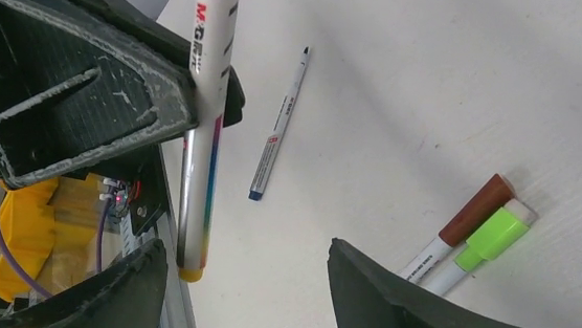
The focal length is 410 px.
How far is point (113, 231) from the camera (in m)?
0.563
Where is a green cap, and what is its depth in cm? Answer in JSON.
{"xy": [502, 230], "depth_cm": 19.0}
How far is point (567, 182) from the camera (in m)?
0.185
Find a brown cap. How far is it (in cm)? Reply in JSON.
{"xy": [495, 193], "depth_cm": 19.7}
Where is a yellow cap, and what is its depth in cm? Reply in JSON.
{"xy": [188, 275], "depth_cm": 13.9}
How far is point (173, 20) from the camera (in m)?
0.576
